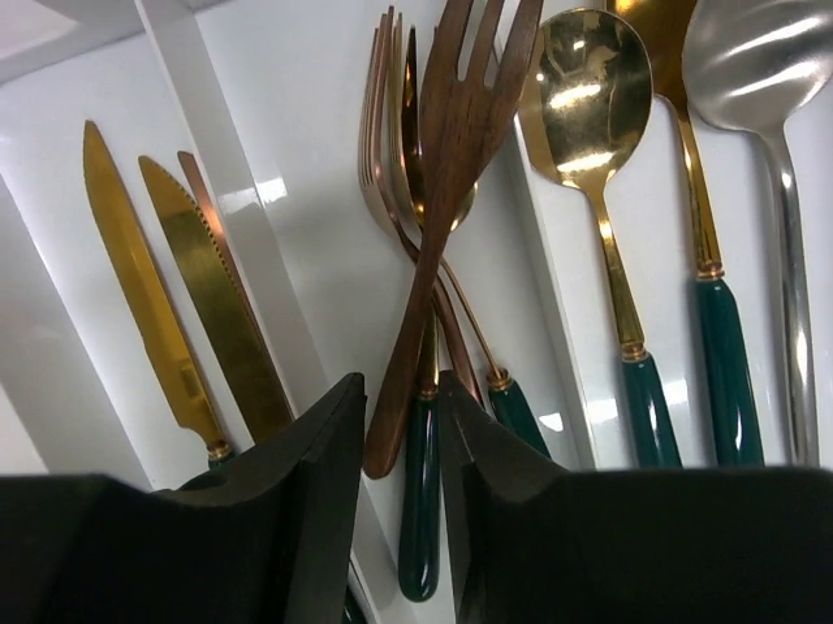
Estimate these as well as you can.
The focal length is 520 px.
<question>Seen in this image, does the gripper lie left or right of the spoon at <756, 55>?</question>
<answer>Left.</answer>
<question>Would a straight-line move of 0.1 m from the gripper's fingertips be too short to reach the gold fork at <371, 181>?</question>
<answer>No.</answer>
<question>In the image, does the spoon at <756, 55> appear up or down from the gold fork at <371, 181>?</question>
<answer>Up.</answer>
